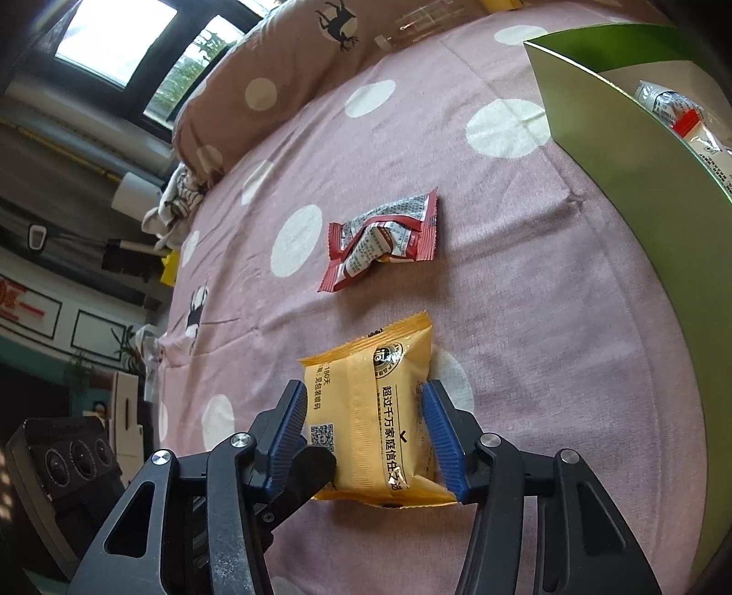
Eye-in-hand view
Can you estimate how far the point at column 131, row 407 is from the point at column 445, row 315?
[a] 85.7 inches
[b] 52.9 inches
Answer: [a]
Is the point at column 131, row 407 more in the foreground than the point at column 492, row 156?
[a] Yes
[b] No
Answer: [b]
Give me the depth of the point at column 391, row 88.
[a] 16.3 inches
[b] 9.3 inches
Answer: [b]
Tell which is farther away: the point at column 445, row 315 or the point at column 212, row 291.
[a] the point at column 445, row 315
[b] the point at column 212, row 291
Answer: [b]
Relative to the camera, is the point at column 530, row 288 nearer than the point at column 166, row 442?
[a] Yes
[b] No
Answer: [a]
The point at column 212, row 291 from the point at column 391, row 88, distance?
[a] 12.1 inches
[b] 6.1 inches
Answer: [a]
